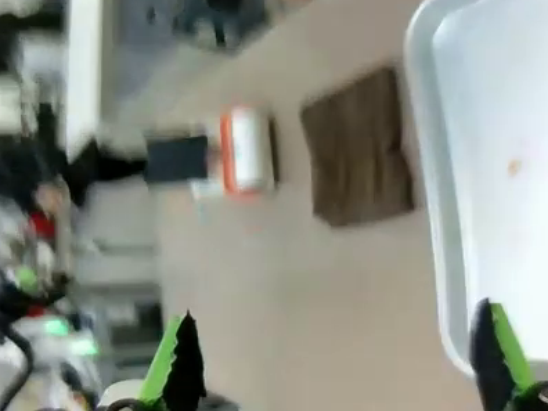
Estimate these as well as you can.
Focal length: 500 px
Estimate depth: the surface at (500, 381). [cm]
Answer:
around 9.9 cm
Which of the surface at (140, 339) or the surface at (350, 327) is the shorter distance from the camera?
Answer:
the surface at (350, 327)
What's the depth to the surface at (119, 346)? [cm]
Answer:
around 223.3 cm
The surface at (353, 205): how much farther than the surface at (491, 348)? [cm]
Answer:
around 44.3 cm
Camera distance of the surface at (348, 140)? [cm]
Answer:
around 56.2 cm
